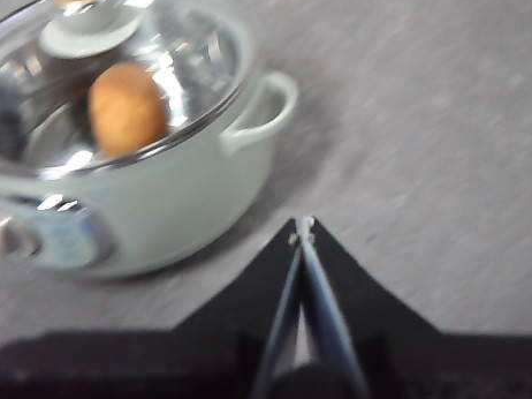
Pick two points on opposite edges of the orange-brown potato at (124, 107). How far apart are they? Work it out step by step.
Actual size ≈ 5.9 cm
Edges: (90, 119), (161, 96)
Size in pixels = √((161 - 90)² + (119 - 96)²) = 75 px
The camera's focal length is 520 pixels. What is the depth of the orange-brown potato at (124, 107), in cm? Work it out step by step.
Depth = focal length · actual size / size in pixels = 520 · 5.9 / 75 = 40.9 cm
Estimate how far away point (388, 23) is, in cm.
65.7
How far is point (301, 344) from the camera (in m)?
0.373
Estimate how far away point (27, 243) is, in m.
0.354
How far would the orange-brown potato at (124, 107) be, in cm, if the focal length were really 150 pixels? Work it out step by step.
Depth = focal length · actual size / size in pixels = 150 · 5.9 / 75 = 11.8 cm
